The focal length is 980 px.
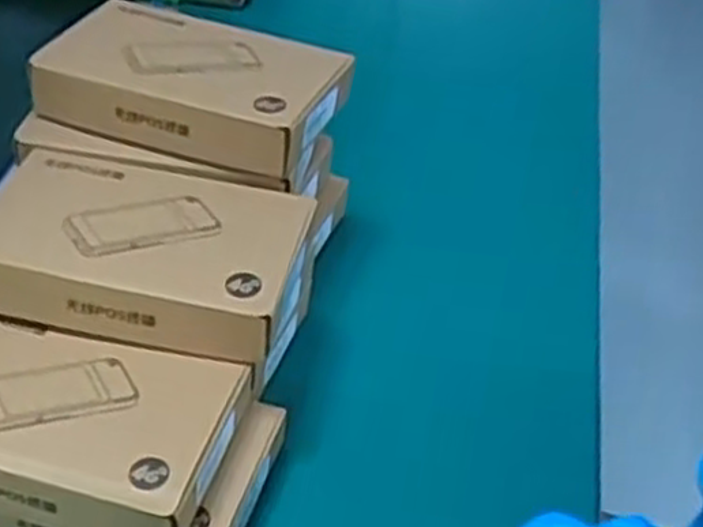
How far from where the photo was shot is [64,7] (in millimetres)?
724

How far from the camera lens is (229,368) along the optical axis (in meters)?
0.384

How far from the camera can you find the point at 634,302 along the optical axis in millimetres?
2243

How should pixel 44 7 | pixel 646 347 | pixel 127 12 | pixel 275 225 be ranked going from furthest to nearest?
pixel 646 347 → pixel 44 7 → pixel 127 12 → pixel 275 225

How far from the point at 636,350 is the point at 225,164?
1.981 meters

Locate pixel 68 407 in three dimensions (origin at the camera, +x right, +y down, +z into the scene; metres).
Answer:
(-0.107, 0.055, 0.361)

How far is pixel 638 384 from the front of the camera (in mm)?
2296

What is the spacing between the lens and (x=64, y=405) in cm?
36.2

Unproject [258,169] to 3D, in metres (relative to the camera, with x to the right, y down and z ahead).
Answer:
(-0.041, -0.041, 0.432)

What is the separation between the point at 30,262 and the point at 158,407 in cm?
8.0

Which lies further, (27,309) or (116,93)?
(116,93)

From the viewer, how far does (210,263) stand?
389 mm

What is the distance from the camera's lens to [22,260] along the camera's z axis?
0.383 m

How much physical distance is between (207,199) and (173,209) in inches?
0.61

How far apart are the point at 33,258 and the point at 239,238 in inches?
3.27

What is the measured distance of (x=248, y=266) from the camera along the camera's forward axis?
0.389 metres

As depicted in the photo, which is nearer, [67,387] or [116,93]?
[67,387]

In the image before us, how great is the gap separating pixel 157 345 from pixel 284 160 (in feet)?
0.329

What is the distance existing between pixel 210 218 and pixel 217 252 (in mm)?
21

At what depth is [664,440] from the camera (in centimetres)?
234.7

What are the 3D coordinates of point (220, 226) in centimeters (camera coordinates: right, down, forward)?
(-5.5, -1.5, 40.5)

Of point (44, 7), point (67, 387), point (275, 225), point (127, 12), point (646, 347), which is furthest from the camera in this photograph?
point (646, 347)
